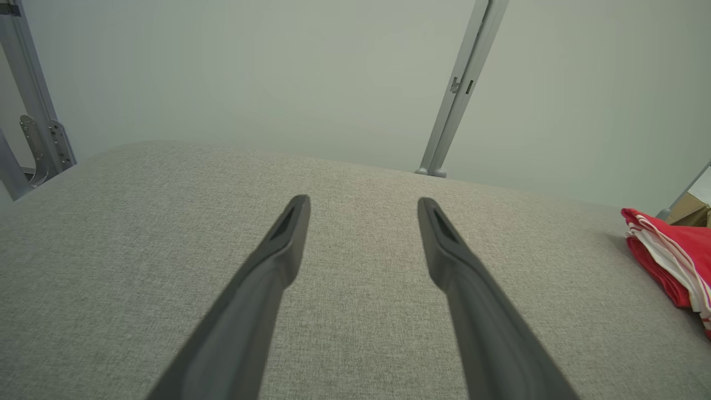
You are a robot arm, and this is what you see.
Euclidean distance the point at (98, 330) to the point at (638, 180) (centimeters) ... 125.1
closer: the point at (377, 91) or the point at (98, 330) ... point at (98, 330)
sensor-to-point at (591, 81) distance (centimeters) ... 65.6
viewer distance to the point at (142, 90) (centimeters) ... 52.9
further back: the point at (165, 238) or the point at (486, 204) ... point at (486, 204)
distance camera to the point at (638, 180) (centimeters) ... 82.1
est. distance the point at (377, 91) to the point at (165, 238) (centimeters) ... 53.3
